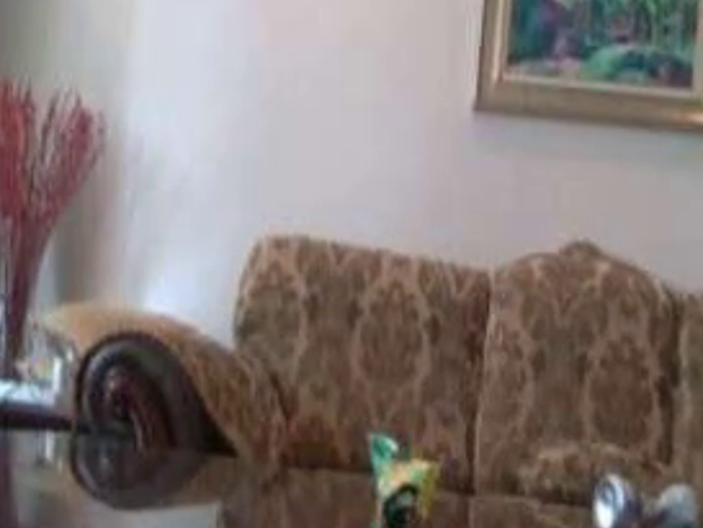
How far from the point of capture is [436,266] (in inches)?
96.39

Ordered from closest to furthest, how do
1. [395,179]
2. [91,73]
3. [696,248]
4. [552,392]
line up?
[552,392], [696,248], [395,179], [91,73]

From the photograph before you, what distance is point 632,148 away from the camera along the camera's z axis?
2.608m

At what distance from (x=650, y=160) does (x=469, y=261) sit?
2.025ft

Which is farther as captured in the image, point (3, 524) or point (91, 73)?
point (91, 73)

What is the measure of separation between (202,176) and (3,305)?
69.7 cm

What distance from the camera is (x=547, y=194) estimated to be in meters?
2.653

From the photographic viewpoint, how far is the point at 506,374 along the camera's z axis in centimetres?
229.8

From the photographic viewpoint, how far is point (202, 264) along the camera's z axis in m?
2.869

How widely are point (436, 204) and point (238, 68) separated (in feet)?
2.510

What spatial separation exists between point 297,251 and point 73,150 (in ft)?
2.966

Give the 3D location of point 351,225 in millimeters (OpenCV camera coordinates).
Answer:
(10, -94, 2778)

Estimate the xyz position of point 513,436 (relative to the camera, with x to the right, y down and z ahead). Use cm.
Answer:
(44.7, 35.1, 223.0)

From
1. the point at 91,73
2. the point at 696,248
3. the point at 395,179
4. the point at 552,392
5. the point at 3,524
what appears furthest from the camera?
the point at 91,73

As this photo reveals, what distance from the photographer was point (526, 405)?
2.253 metres

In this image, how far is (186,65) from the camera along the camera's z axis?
9.689ft

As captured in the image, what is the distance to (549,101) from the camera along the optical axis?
2.668m

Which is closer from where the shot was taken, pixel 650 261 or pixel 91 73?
pixel 650 261

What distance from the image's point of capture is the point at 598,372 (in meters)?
2.232

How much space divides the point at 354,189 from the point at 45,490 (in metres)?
2.085

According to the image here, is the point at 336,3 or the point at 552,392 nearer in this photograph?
the point at 552,392

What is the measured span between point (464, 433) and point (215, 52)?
134.4 cm

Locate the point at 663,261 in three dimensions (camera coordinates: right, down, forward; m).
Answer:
(0.982, -0.009, 2.546)
